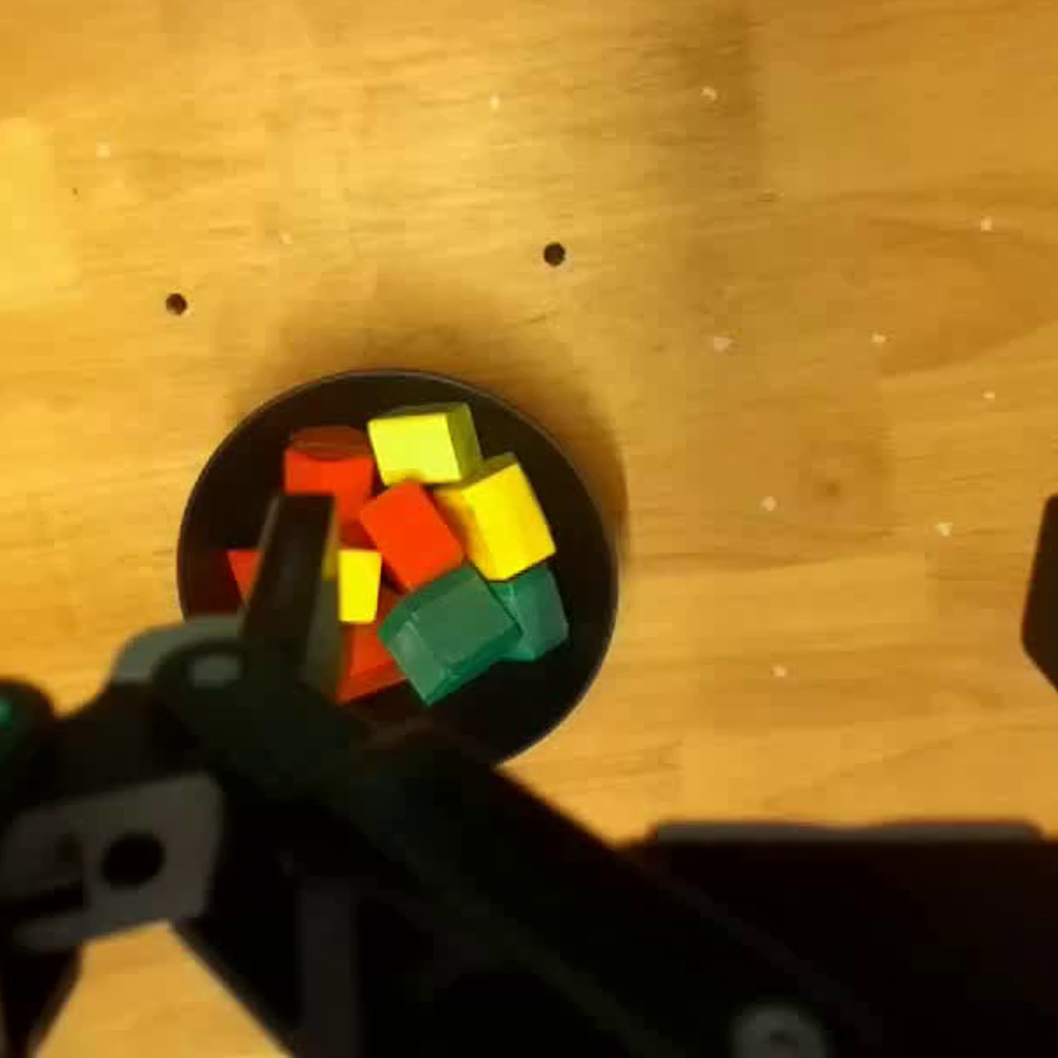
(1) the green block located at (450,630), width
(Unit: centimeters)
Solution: 4.7 cm.
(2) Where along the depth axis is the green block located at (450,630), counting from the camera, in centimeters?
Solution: 51.7 cm.
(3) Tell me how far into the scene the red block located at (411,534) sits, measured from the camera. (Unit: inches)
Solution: 20.2 in.
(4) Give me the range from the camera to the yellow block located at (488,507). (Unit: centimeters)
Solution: 50.4 cm.
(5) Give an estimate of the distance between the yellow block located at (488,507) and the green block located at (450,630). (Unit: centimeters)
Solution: 5.4 cm.
